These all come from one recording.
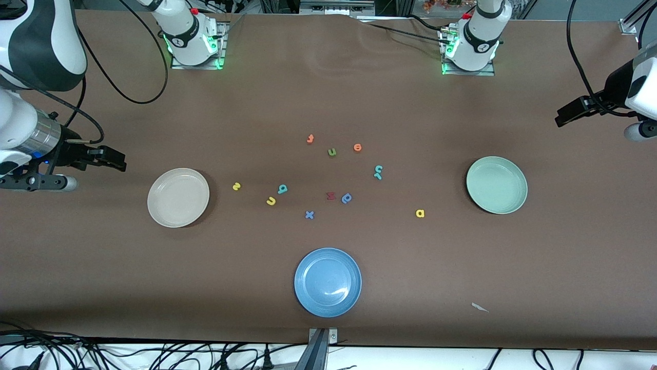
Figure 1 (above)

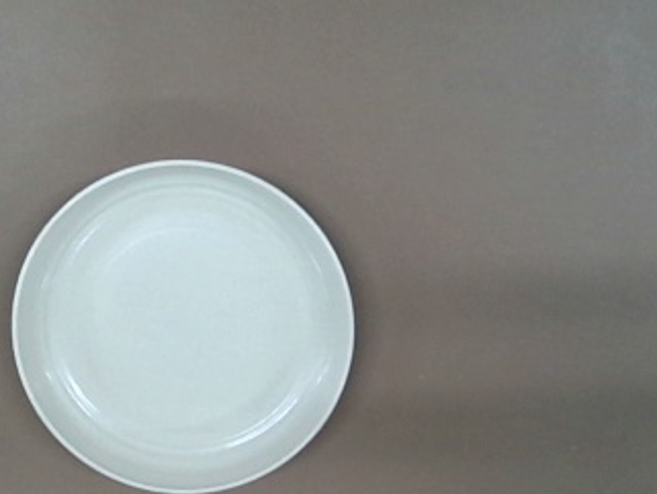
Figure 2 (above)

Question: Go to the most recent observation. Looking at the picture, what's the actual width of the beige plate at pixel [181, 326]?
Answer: Approx. 19.9cm.

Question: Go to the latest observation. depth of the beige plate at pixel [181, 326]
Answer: Approx. 48.0cm.

